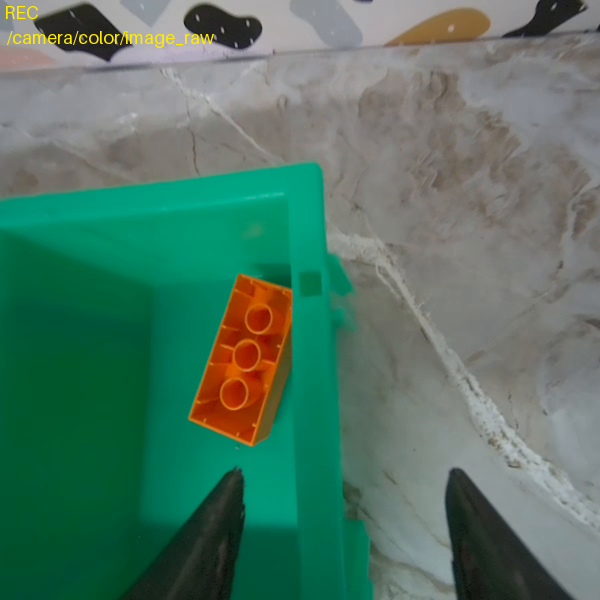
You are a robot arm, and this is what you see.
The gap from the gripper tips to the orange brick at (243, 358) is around 7.4 centimetres.
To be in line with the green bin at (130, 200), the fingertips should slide 7.0 centimetres left.
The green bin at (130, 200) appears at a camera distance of 10.8 centimetres.
